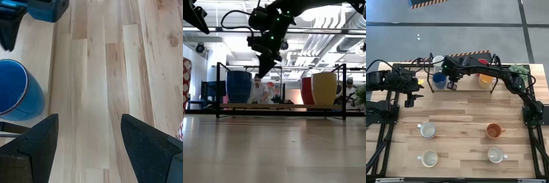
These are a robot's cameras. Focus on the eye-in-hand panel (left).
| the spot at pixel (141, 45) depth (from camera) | 391mm |
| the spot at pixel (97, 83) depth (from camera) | 368mm |
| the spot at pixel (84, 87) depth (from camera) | 367mm |
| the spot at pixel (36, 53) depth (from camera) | 357mm |
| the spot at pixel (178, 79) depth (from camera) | 355mm |
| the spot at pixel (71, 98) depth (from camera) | 362mm |
